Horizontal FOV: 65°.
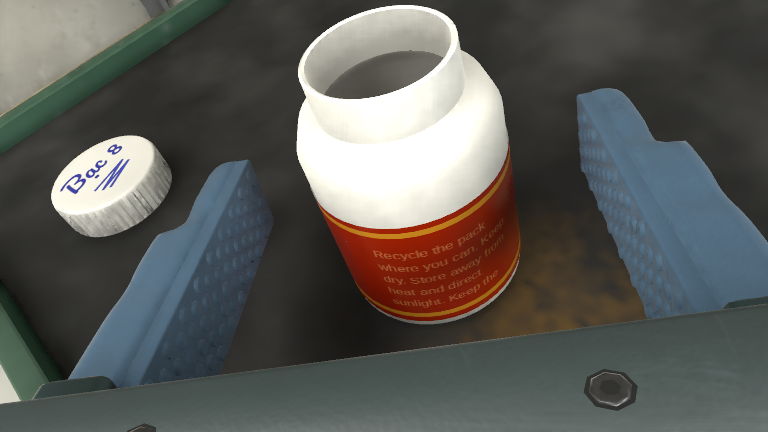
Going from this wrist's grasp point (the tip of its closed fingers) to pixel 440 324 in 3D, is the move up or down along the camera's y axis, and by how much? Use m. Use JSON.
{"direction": "down", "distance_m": 0.041}

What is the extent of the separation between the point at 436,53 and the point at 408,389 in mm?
87

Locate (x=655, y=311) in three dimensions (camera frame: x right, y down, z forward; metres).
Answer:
(0.045, 0.016, 0.098)

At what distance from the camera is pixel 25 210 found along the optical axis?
0.755 feet

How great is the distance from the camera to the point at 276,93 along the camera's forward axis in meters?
0.242

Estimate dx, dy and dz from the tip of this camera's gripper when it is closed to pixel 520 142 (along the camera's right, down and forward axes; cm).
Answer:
(3.6, -1.0, 3.7)

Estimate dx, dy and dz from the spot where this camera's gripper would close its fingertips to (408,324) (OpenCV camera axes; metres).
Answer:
(-0.001, 0.042, 0.003)

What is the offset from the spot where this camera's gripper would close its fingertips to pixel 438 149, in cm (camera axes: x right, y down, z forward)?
(0.3, 0.1, -3.9)

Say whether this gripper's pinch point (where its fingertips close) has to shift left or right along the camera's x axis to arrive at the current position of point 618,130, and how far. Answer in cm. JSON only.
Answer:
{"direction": "right", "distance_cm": 4.0}

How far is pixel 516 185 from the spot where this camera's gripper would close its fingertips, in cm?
4.1

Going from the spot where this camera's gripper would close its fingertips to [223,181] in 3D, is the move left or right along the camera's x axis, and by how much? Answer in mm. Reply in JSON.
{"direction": "left", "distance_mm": 46}

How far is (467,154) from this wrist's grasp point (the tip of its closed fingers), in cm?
3.7

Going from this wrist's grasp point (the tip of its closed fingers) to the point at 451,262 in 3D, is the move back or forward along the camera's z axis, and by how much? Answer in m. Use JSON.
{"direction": "back", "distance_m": 0.020}

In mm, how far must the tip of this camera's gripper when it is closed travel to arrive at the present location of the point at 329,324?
49

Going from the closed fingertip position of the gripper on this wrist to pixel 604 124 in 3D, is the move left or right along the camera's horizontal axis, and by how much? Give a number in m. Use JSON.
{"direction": "right", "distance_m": 0.038}

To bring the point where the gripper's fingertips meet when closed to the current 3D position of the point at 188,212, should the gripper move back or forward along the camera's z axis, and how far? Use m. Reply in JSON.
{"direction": "forward", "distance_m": 0.054}

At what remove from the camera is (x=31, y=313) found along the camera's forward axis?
192 mm

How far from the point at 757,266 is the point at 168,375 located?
0.091 meters

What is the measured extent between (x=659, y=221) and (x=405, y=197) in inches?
1.77

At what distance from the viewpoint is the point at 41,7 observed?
1.180 meters
